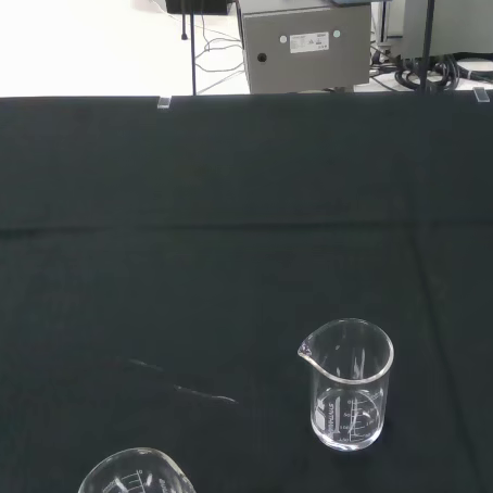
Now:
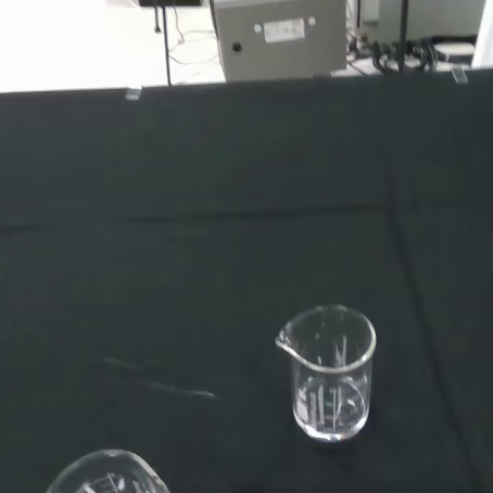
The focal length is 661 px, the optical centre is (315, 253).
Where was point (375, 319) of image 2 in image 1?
[391, 334]
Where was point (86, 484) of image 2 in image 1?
[117, 479]
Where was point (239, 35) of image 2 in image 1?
[264, 46]
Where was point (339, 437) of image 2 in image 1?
[354, 447]
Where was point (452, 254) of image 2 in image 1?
[468, 273]
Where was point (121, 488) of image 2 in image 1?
[148, 484]
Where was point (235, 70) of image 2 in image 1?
[259, 80]
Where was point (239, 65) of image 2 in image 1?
[264, 76]
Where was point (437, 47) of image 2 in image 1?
[459, 63]
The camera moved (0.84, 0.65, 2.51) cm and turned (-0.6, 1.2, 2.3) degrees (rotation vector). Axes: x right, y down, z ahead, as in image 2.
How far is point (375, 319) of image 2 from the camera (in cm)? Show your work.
Same point in image 1: (391, 334)
Lens distortion: small
Without the rotation = (391, 334) rotated by (0.6, -1.2, -2.3) degrees = (380, 324)
Disparity in x = 380 - 375 = 5 px, too small to triangulate
Depth by eye ≈ 64.9 cm
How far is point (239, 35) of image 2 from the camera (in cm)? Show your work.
Same point in image 1: (264, 46)
Lens distortion: small
Without the rotation = (264, 46) rotated by (0.6, -1.2, -2.3) degrees = (241, 40)
Disparity in y = 40 - 35 = 5 px, too small to triangulate
Depth by eye ≈ 220.7 cm
